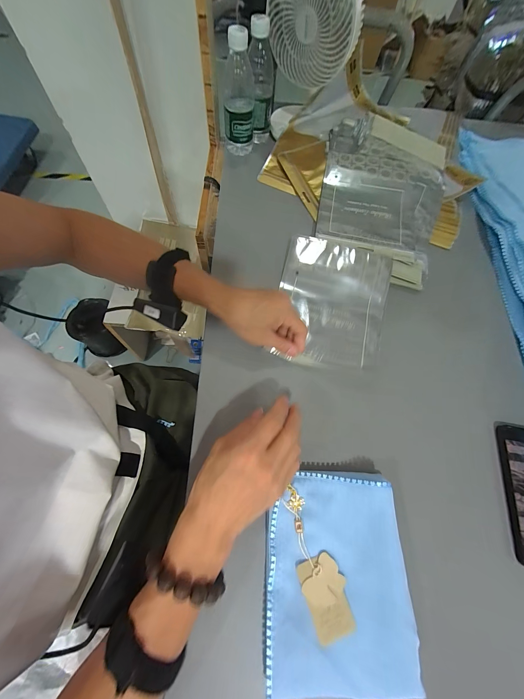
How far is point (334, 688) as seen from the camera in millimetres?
246

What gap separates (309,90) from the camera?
20.38 inches

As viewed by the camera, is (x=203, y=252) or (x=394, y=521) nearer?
(x=394, y=521)

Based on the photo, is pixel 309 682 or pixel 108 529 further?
pixel 108 529

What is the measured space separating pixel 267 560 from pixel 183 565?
104mm

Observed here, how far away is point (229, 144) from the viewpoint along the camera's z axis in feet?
1.82

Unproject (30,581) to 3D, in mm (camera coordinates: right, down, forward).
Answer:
(-234, 234, 263)

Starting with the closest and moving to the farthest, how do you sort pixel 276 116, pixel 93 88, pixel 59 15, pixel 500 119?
pixel 59 15 → pixel 93 88 → pixel 276 116 → pixel 500 119

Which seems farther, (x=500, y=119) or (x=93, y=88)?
(x=500, y=119)

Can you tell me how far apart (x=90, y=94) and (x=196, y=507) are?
2.451 ft

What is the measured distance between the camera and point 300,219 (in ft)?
1.71

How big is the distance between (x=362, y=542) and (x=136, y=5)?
0.85m

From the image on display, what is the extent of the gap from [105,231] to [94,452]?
282 mm

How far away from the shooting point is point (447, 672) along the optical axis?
0.34 metres

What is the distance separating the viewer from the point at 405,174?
0.51 metres

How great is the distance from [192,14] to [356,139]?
1.142 ft

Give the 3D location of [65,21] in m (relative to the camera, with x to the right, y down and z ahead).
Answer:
(-0.318, -0.530, 0.421)

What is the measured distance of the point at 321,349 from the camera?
40.7cm

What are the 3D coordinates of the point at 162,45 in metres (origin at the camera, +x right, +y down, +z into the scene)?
(-0.176, -0.536, 0.459)

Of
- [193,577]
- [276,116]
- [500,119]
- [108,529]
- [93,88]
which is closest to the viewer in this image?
[193,577]

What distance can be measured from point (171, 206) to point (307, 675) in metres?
0.94

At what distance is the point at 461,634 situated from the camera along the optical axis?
1.164 feet

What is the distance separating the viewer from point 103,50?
449 millimetres
